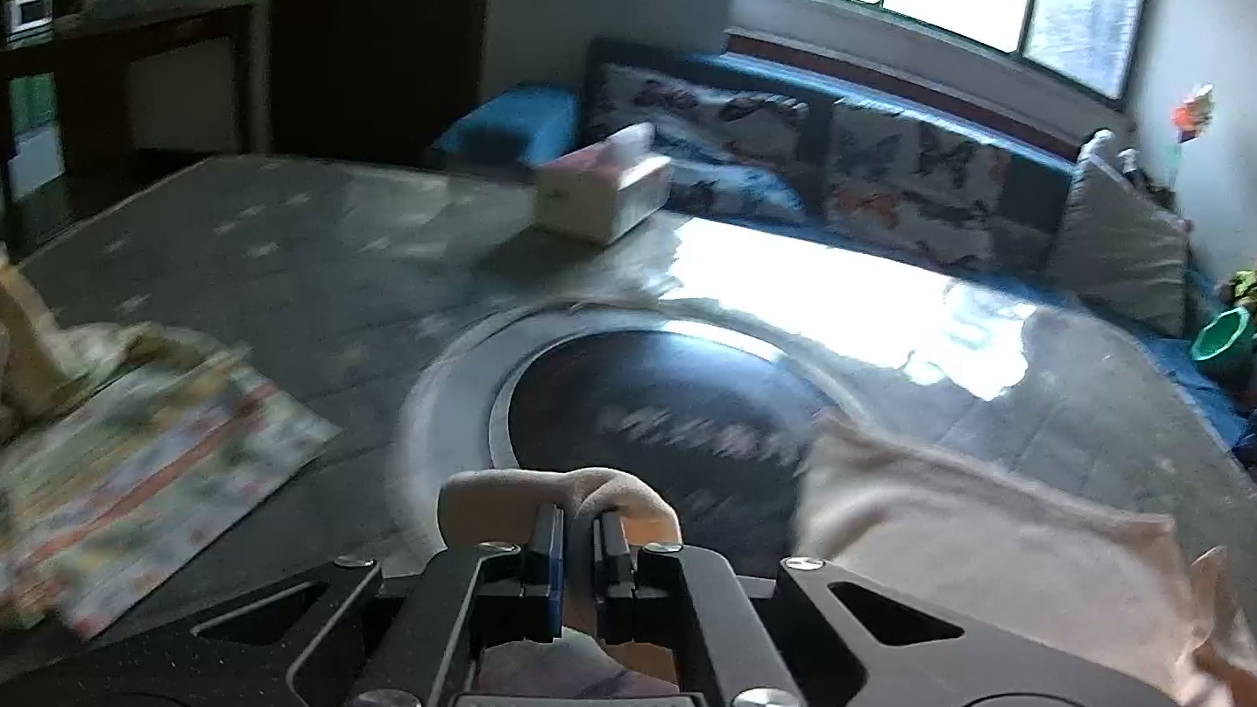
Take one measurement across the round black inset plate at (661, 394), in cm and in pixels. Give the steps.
Real span ≈ 17.4 cm
Edge pixels: (536, 361), (794, 483)
Apparent span = √((794 − 536)² + (483 − 361)²) = 285 px
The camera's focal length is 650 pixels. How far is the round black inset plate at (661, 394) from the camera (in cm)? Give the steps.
Distance = focal length × real span / apparent span = 650 × 17.4 / 285 = 39.7 cm
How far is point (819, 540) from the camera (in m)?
0.30
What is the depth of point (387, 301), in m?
0.44
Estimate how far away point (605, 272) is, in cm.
52.3
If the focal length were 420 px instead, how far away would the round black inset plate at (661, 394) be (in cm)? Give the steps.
Distance = focal length × real span / apparent span = 420 × 17.4 / 285 = 25.6 cm
